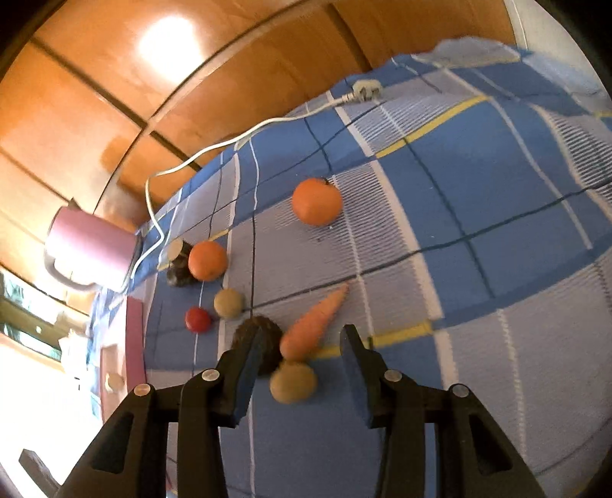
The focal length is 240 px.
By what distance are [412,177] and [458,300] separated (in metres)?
0.102

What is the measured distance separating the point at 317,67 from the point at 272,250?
0.322 m

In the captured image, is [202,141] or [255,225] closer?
[255,225]

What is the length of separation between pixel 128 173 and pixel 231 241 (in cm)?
40.0

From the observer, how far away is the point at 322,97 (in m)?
0.300

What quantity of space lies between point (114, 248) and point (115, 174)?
0.183 meters

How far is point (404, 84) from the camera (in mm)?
214

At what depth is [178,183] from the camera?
456 millimetres

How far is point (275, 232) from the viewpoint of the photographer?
0.714 feet

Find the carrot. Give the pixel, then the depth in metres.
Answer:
(312, 326), 0.140 metres

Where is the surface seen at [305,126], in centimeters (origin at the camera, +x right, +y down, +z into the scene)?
(0.6, -16.1, 23.5)

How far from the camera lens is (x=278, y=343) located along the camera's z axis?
0.484ft

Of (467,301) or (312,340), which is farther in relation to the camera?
(312,340)

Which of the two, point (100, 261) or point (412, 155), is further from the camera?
point (100, 261)

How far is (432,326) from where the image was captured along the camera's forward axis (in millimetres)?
112

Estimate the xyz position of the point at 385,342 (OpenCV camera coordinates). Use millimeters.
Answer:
(48, 43, 124)

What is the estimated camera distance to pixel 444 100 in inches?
5.42

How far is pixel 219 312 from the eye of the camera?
189 millimetres
